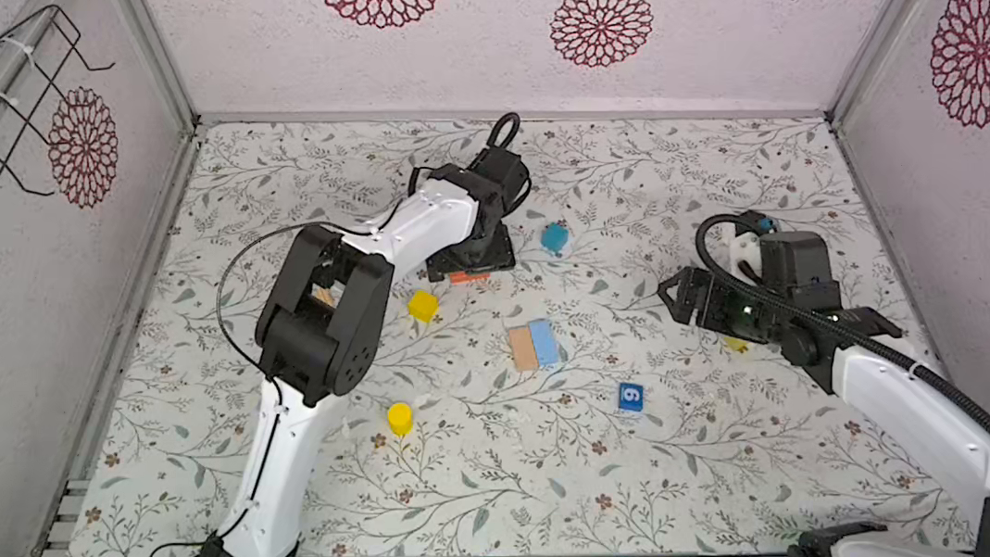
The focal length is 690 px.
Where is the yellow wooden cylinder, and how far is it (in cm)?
(399, 418), 86.8 cm
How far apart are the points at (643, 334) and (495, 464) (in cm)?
27.7
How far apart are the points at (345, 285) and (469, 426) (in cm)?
35.9
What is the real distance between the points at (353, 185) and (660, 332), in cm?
53.8
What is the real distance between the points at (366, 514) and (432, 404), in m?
0.152
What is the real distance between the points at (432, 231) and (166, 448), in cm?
48.9
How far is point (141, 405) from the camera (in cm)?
90.3
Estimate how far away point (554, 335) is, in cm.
97.0
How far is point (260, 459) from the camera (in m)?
0.619
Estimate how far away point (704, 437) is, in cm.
87.9
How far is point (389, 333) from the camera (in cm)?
97.2
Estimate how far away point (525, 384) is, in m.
0.926
